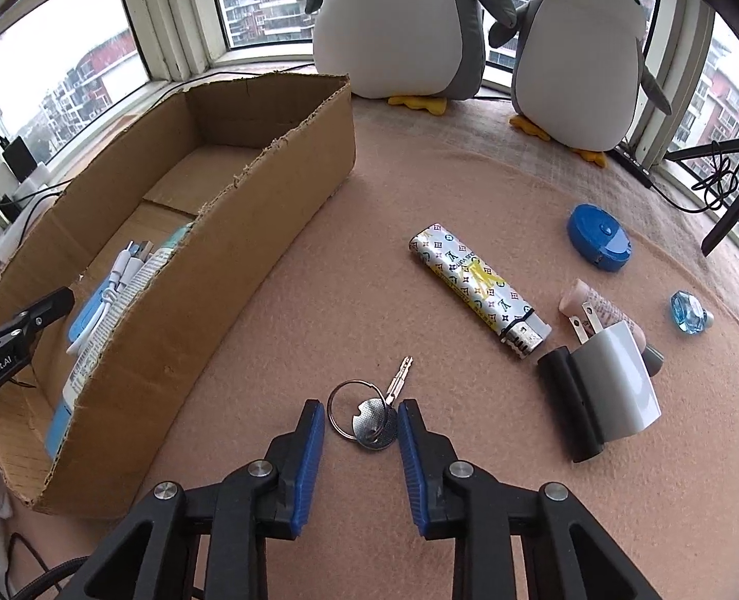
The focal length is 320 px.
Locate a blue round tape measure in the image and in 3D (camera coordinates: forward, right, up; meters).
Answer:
(598,238), at (0.159, 0.144, 0.042)

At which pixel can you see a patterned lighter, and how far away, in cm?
[479, 286], 14.3 cm

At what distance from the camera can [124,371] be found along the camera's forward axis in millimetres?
79

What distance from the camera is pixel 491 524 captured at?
0.175ft

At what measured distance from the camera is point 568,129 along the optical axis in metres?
0.22

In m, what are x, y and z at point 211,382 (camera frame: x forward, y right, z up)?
(0.131, -0.074, -0.037)

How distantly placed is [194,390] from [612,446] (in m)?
0.21

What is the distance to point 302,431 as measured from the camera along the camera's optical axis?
9.3 cm

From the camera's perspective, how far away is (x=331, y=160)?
0.535 ft

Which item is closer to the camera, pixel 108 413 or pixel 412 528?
pixel 108 413

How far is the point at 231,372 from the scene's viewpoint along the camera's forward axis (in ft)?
0.44

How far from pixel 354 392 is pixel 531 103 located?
288 millimetres

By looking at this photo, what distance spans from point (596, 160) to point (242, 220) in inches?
12.25

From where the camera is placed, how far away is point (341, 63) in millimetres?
245

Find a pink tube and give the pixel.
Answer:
(600, 304)

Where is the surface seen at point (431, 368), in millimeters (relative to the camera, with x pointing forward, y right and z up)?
(134, 27, -29)

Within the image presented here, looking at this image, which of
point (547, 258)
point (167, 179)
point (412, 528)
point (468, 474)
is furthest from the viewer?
point (167, 179)

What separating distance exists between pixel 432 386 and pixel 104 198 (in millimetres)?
258

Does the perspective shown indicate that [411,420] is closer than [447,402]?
Yes

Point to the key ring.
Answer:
[366, 414]

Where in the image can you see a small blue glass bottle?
(687, 311)

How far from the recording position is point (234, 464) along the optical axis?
11.2 cm
